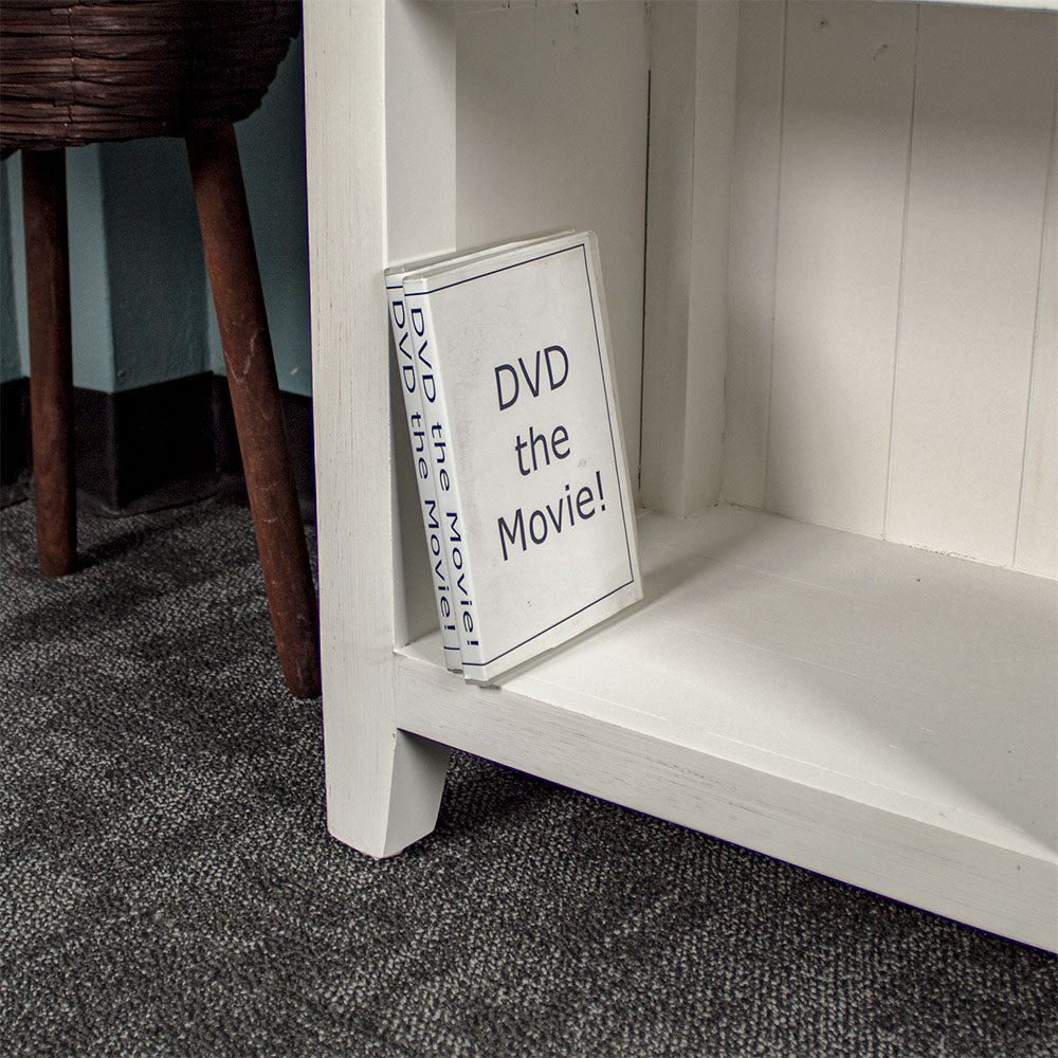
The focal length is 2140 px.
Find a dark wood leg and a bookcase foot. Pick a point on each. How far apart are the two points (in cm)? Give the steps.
Dark wood leg: pixel (255, 404), depth ≈ 108.8 cm
Bookcase foot: pixel (385, 792), depth ≈ 95.5 cm
Offset across the image ≈ 19.6 cm
Depth offset = 108.8 - 95.5 = 13.3 cm
Total distance = √(offset across the image² + depth offset²) = √(19.6² + 13.3²) = 23.7 cm
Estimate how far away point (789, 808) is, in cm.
86.0
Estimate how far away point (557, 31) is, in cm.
98.4
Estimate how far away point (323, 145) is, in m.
0.89
